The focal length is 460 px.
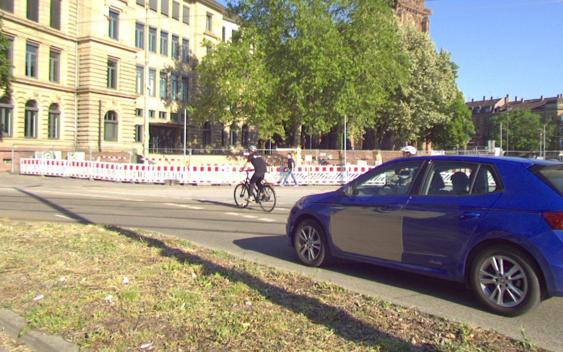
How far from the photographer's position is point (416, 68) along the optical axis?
4268 centimetres

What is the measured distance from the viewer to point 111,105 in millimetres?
42612

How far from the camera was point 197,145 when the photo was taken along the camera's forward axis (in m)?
54.2

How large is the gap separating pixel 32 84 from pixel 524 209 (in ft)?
130

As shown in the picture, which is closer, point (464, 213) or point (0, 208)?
point (464, 213)

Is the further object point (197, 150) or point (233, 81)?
point (197, 150)

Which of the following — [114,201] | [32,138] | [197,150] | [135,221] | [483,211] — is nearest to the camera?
[483,211]

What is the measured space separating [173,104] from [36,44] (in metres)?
16.4

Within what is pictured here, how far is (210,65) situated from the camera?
34.7 m

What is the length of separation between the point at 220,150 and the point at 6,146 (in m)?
29.4

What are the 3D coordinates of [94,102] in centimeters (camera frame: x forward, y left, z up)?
(4099, 1660, 639)

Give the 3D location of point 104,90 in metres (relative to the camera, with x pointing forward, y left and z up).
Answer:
(41.84, 16.10, 7.59)

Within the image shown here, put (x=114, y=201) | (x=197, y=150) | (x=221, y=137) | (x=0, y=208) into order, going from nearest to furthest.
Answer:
1. (x=0, y=208)
2. (x=114, y=201)
3. (x=197, y=150)
4. (x=221, y=137)

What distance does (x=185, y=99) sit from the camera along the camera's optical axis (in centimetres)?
5351

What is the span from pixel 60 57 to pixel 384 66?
91.3ft

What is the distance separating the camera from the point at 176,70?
5153cm

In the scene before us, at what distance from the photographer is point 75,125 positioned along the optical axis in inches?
1629

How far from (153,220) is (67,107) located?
3409 centimetres

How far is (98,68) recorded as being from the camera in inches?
1620

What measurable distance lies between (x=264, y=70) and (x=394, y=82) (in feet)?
37.7

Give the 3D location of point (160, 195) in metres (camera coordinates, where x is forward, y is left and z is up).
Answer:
(18.79, 4.88, -0.76)

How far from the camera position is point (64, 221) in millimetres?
10682
